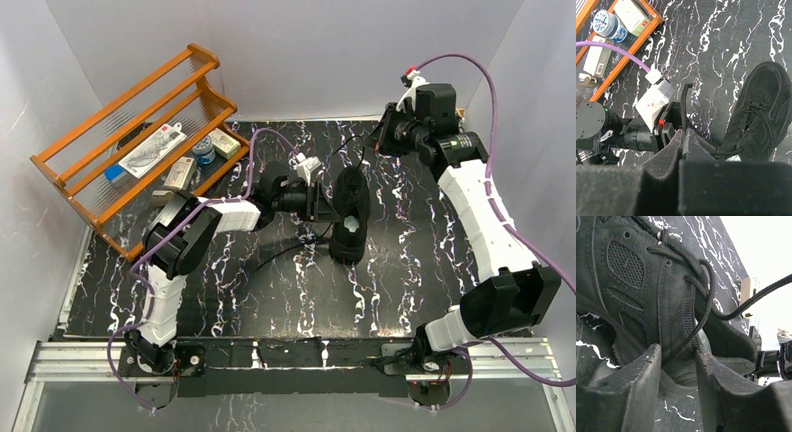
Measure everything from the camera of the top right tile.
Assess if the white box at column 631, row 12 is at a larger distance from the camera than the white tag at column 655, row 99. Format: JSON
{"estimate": true}

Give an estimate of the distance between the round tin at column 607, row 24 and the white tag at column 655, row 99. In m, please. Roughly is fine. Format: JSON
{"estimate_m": 0.34}

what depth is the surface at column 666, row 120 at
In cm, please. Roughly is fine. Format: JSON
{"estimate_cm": 32}

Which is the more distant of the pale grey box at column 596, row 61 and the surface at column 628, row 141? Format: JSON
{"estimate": "pale grey box at column 596, row 61"}

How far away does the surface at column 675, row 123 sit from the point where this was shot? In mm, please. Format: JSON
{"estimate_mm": 350}

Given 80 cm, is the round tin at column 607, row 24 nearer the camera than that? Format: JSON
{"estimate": true}

